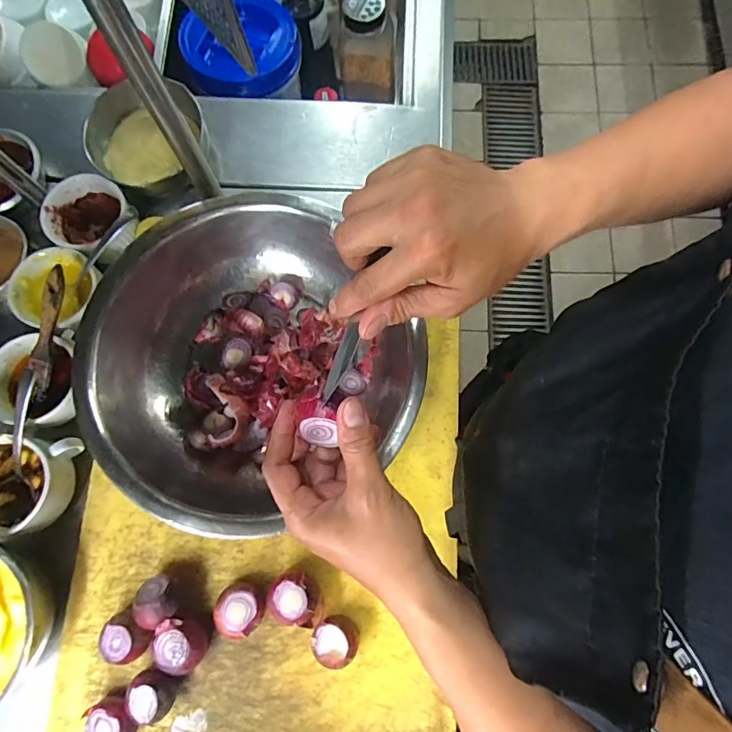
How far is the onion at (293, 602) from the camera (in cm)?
44.0
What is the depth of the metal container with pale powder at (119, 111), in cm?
56.8
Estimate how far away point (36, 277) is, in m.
0.50
